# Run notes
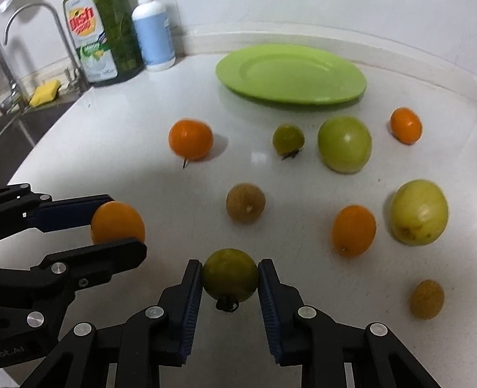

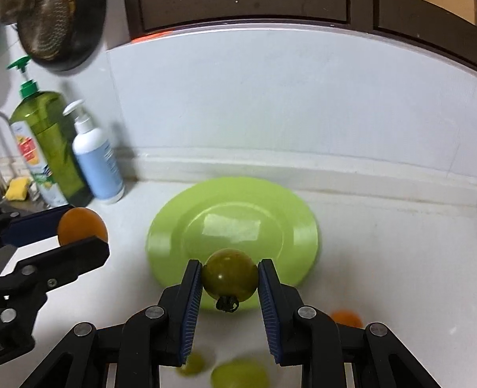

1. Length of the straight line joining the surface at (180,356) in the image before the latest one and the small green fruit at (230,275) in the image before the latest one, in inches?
2.0
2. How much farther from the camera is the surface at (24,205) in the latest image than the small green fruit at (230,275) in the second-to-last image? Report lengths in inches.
13.0
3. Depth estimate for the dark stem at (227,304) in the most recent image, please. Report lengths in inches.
4.2
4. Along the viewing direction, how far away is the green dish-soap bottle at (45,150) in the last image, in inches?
11.6
